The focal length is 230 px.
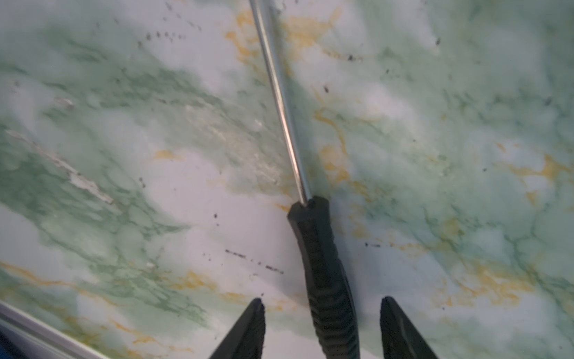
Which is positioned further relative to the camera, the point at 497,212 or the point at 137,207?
the point at 137,207

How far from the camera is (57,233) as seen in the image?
0.408ft

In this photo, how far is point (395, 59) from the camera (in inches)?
2.73

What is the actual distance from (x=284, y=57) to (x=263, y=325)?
0.311 feet

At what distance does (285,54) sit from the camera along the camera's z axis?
0.249 feet

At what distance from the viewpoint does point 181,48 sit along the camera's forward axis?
8.2 cm

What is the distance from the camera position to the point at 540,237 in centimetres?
7.8

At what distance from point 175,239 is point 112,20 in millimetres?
80

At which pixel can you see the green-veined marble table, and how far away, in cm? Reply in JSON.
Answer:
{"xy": [474, 156], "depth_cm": 7.4}

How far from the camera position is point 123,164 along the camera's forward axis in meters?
0.103

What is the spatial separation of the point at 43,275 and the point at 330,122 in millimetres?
165

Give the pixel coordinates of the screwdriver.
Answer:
[321, 263]

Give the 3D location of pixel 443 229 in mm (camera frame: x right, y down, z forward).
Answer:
(62, 18, 85)

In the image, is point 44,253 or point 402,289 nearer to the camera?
point 402,289

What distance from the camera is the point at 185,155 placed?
9.6cm

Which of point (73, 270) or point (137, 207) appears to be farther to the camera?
point (73, 270)

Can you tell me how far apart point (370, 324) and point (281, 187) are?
0.078 metres

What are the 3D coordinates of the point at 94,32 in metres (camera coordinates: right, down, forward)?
(-0.064, -0.046, 0.086)

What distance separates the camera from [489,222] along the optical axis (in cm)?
8.0
